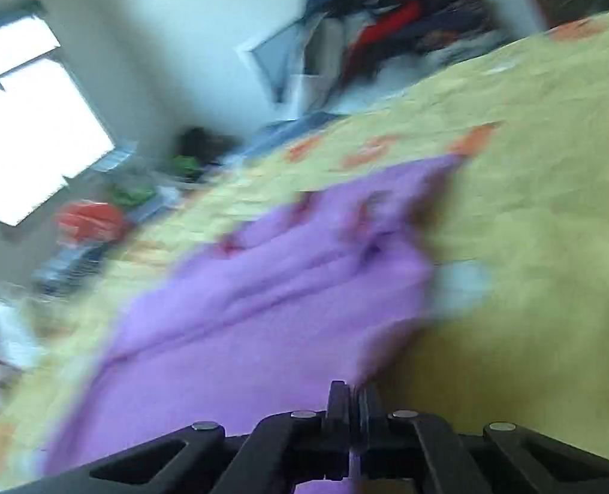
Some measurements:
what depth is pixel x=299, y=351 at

roughly 30.2 centimeters

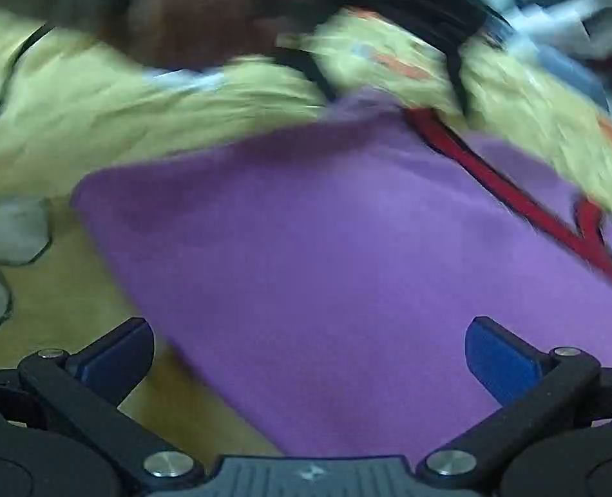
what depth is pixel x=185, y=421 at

roughly 13.8 centimeters

